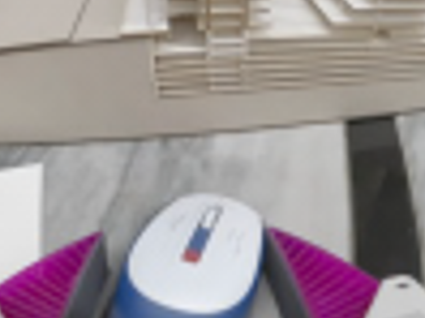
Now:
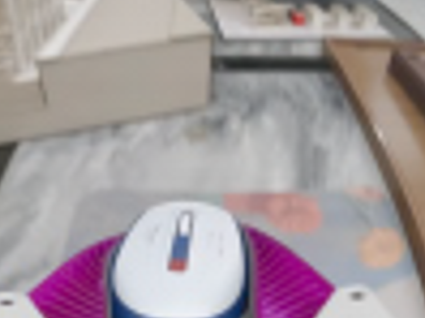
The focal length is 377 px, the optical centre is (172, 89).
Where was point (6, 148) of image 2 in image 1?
[380, 121]
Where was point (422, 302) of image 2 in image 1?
out of view
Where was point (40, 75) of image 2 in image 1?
out of view
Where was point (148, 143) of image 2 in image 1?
out of view
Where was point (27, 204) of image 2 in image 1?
out of view
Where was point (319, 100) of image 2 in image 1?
out of view
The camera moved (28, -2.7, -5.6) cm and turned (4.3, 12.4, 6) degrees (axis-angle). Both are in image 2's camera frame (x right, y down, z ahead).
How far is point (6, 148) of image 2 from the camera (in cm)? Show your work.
Same point in image 1: (380, 121)
Lens distortion: too large to triangulate
Estimated depth ≈ 35.5 cm
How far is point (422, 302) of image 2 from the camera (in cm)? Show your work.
Same point in image 1: out of view, so can't triangulate
Estimated depth ≈ 18.6 cm
